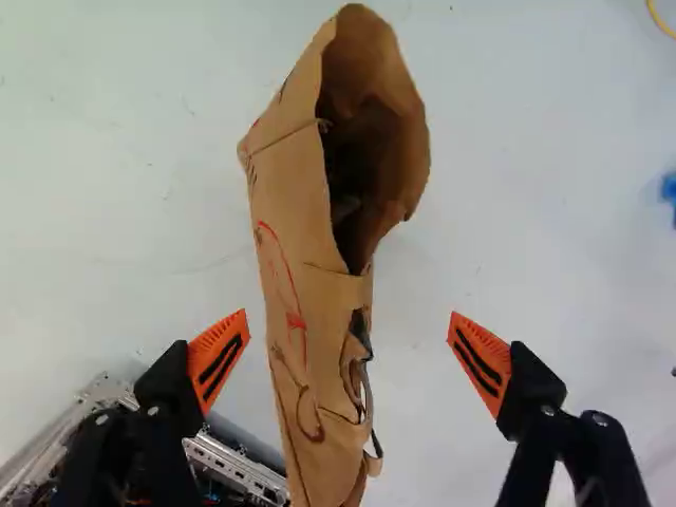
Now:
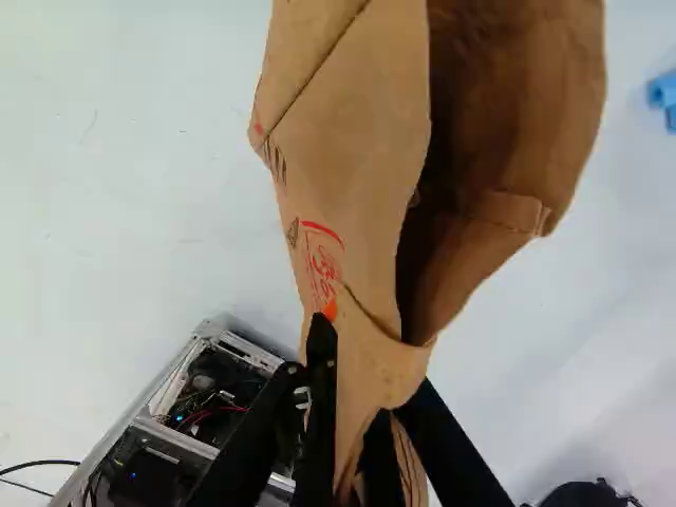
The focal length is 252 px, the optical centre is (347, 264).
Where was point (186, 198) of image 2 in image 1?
[105, 206]
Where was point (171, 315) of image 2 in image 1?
[64, 352]
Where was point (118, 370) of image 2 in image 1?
out of view
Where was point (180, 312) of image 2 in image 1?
[76, 350]
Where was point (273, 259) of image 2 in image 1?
[213, 301]
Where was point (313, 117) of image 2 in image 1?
moved
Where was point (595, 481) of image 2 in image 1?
out of view
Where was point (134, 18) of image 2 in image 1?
out of view
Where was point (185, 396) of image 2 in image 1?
[58, 476]
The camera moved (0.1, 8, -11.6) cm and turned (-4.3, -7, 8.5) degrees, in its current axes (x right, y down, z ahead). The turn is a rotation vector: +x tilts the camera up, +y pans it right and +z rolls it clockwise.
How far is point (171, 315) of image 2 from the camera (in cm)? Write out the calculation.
In image 1: (64, 352)
Lens distortion: too large to triangulate
Estimated depth ≈ 70.1 cm
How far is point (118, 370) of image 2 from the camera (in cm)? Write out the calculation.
In image 1: out of view, so can't triangulate
Estimated depth ≈ 78.4 cm
